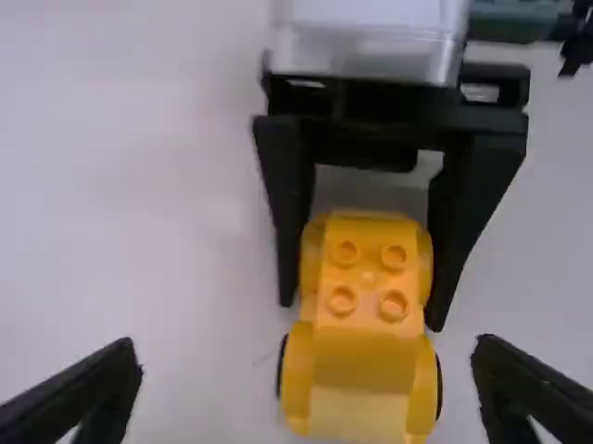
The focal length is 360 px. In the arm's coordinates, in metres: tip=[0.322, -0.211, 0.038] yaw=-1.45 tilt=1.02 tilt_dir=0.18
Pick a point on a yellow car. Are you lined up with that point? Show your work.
Yellow car: pixel (370, 319)
Spot straight below the gripper: (317, 379)
Offset right in the image ≈ 0.020 m
Offset up in the image ≈ 0.017 m
Image right, in the arm's axes = (cos(yaw), sin(yaw)) = (cos(-1.45), sin(-1.45)) = (0.121, -0.993)
Image up, in the arm's axes = (-sin(yaw), cos(yaw)) = (0.993, 0.121)
Move = offset right × image right + offset up × image up = 0.020 × (0.121, -0.993) + 0.017 × (0.993, 0.121) = (0.019, -0.018) m
New position = tip + move = (0.322, -0.211) + (0.019, -0.018) = (0.341, -0.229) m
Length of the move = √(0.019² + (-0.018)²) = 0.026 m
Lined up (within 0.02 m)? 0.026 ≥ 0.02, so no
